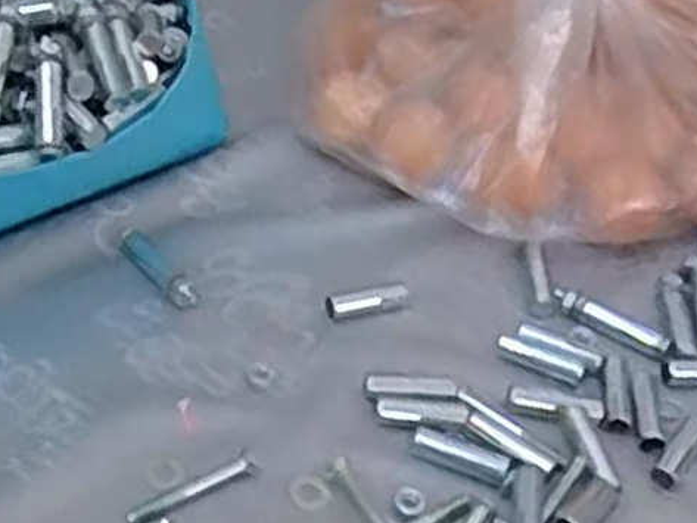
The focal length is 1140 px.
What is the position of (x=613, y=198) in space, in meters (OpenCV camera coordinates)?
(0.131, -0.032, 0.578)

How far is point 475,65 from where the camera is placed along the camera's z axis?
586 millimetres

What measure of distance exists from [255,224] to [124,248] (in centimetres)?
7.0

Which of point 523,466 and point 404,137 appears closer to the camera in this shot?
point 523,466

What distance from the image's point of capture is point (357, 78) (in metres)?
0.612

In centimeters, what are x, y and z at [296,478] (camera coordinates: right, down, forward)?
(-2.1, 8.7, 46.5)

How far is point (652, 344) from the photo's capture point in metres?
0.544

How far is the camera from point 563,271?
1.877 ft

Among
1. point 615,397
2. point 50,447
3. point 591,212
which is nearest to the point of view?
point 50,447

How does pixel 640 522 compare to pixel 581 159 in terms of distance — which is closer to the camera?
pixel 640 522

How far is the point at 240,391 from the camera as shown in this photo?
1.628ft

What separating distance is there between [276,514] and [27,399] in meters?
0.117

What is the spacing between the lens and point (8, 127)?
0.484 m

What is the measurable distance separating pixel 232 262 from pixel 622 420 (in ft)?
0.629

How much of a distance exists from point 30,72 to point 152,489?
0.617ft

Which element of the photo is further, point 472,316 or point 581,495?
point 472,316

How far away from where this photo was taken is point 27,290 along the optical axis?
1.708ft

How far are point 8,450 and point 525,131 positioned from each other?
280mm

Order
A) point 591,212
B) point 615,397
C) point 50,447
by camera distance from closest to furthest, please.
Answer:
point 50,447
point 615,397
point 591,212

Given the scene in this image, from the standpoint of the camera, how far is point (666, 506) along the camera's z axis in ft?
1.570

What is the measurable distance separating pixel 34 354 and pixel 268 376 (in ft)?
0.342

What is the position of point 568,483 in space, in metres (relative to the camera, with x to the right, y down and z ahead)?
(0.086, 0.087, 0.464)

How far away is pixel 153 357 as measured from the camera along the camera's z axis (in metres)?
0.504
